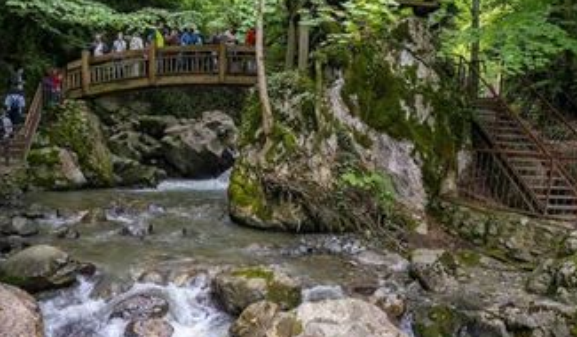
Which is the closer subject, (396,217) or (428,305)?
(428,305)

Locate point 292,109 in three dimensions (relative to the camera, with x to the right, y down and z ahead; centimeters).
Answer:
(6, -136, 1334)

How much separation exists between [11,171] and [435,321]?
11508 millimetres

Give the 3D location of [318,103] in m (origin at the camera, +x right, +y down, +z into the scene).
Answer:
(0.65, -1.45, 13.08)

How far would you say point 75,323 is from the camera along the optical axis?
7725 mm

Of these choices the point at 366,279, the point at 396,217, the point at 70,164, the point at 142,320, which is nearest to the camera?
the point at 142,320

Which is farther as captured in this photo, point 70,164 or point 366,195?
point 70,164

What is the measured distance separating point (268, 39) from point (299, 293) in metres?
12.6

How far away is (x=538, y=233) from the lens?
10949 mm

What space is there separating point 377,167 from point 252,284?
17.1 feet

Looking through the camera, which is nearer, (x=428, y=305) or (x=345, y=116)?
(x=428, y=305)

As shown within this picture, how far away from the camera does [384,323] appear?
6.90 metres

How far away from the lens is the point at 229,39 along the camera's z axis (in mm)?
19392

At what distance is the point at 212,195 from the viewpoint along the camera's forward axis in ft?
54.3

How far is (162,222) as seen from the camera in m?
13.0

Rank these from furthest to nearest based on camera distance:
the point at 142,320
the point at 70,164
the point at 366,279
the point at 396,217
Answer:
the point at 70,164, the point at 396,217, the point at 366,279, the point at 142,320

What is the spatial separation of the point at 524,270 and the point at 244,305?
5.37m

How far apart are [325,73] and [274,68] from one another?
3135mm

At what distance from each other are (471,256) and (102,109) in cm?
1437

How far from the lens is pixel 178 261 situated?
10165 mm

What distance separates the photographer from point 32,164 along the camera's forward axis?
15871 millimetres

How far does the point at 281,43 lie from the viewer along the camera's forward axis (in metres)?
19.5

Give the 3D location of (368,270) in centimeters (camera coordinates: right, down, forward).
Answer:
(141, 183, 1037)
